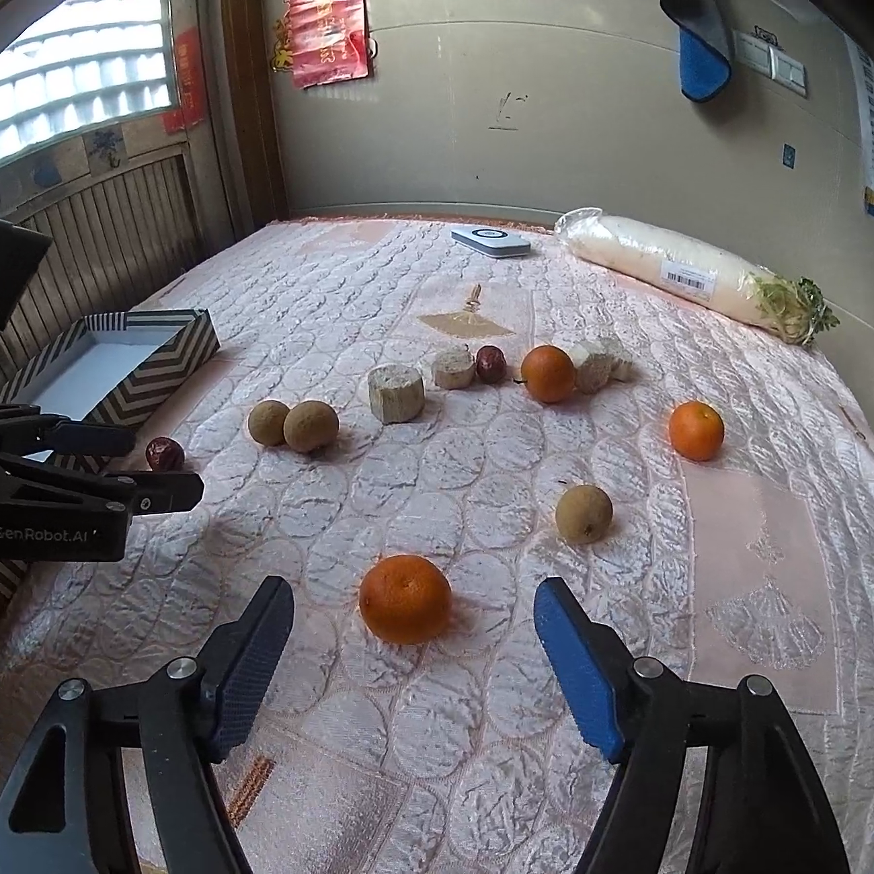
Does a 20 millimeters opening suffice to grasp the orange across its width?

no

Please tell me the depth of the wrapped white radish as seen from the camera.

317 millimeters

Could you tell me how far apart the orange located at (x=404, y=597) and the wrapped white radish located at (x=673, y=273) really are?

410 millimeters

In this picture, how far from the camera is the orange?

130 millimeters

